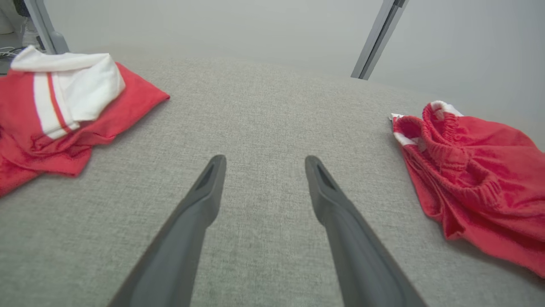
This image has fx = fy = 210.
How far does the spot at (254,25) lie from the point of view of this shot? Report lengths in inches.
23.1in
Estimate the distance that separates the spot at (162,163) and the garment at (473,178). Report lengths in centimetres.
25.2cm
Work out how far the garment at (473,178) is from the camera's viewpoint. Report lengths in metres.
0.163m
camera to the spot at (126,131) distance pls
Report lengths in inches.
7.3in
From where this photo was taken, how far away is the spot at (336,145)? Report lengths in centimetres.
21.2cm
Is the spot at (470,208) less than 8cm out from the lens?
No
